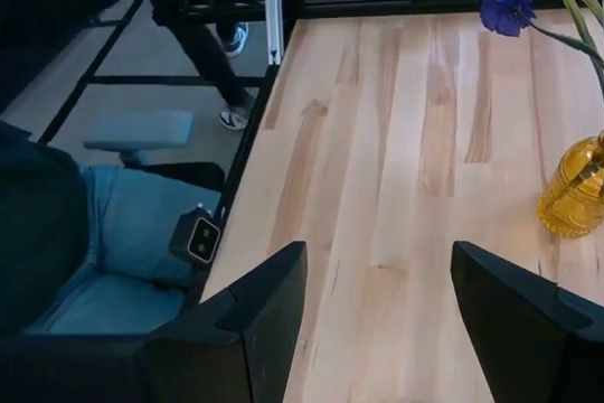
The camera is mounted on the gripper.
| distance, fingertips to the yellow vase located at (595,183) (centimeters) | 28.0 |
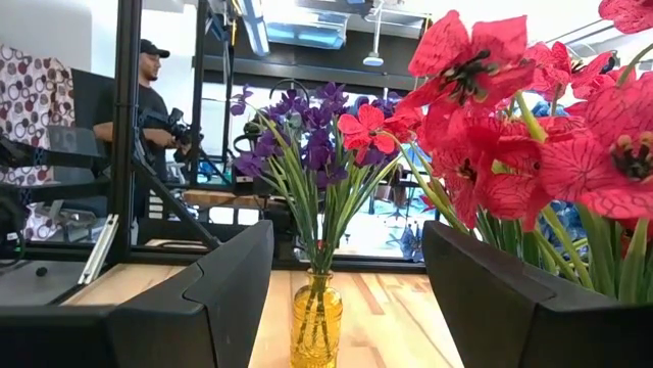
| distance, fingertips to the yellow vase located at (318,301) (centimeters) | 32.9 |
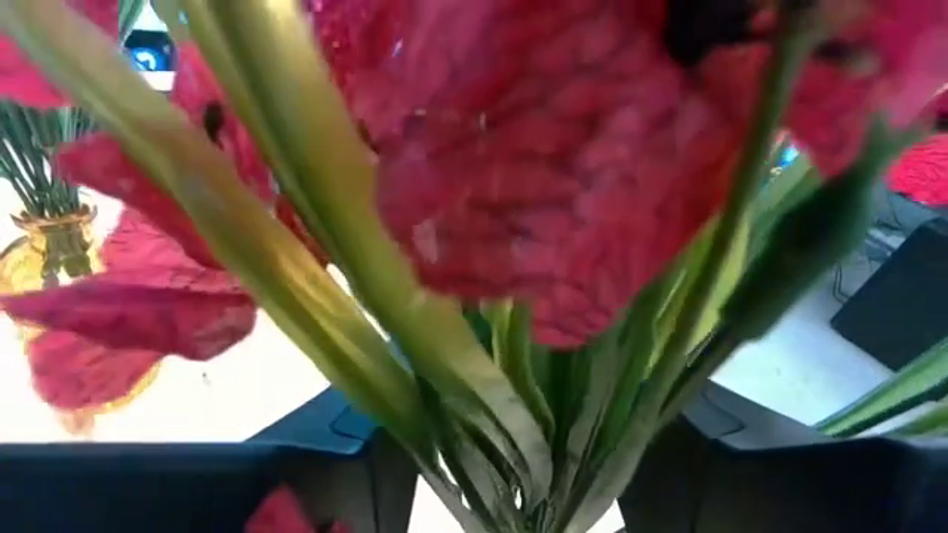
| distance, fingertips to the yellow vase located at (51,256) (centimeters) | 26.2 |
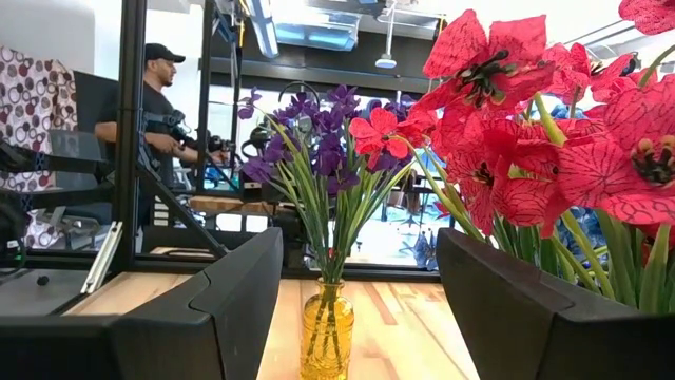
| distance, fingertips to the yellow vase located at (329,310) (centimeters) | 32.9 |
